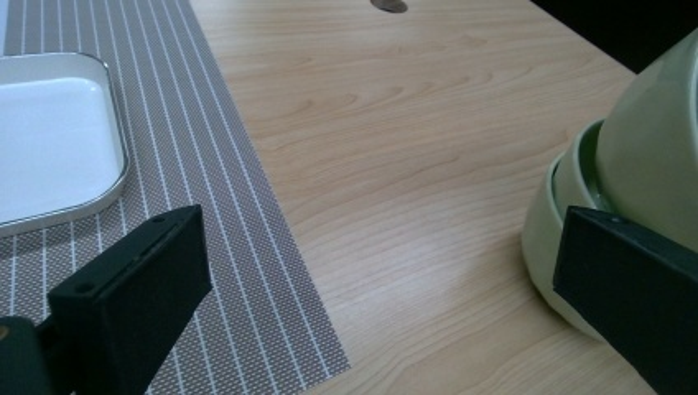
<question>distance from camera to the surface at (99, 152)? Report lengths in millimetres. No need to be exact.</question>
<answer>232 millimetres.</answer>
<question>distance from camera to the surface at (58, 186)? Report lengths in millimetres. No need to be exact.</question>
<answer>213 millimetres.</answer>
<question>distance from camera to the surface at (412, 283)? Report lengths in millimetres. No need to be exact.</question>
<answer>216 millimetres.</answer>
